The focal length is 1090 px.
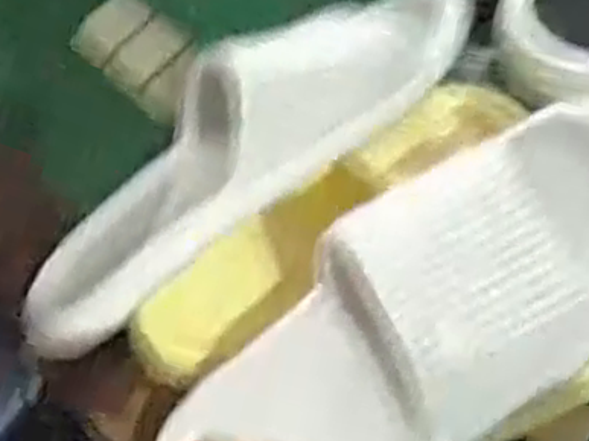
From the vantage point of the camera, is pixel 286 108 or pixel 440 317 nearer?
pixel 440 317

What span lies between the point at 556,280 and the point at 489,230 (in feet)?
0.13

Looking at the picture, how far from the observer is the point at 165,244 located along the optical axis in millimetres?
571

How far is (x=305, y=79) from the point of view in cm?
54.8

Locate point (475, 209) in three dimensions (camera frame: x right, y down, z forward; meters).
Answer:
(0.082, -0.005, 0.495)

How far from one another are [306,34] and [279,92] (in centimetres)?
3.9

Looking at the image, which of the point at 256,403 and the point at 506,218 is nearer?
the point at 506,218

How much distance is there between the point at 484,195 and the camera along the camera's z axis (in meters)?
0.50

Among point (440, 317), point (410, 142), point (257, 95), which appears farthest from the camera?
point (410, 142)

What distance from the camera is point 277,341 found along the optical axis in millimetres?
550

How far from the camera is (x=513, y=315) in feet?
1.62

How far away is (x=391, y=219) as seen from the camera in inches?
19.57

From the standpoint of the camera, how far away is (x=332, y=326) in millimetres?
545

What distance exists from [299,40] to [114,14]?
170mm

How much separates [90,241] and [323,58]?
16.5 cm

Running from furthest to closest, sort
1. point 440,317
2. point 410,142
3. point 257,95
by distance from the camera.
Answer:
point 410,142 > point 257,95 > point 440,317

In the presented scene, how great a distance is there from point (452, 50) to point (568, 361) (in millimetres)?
175

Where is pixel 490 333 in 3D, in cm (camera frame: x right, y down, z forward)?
(8.9, 5.2, 49.4)

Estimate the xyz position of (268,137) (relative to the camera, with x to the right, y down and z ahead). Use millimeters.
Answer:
(-13, -42, 554)

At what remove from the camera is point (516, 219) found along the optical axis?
494 mm

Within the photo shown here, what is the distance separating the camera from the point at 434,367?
48.8cm

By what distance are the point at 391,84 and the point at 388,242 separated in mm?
104

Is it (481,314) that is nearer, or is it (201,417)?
(481,314)
